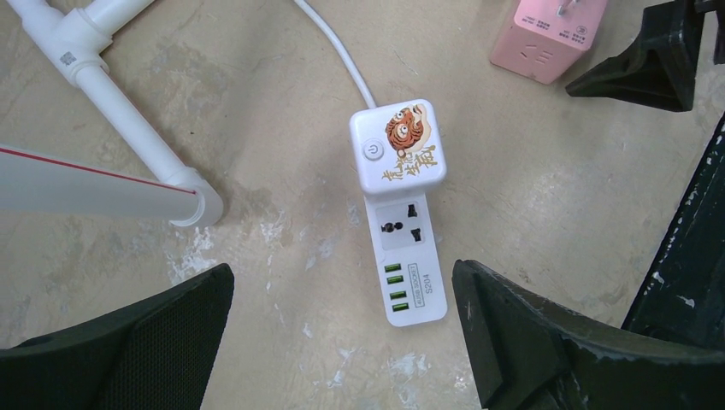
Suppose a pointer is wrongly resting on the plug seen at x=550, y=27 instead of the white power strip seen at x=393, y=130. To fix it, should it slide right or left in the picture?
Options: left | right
left
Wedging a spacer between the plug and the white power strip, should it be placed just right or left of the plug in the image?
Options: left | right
left
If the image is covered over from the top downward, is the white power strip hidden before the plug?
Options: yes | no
no
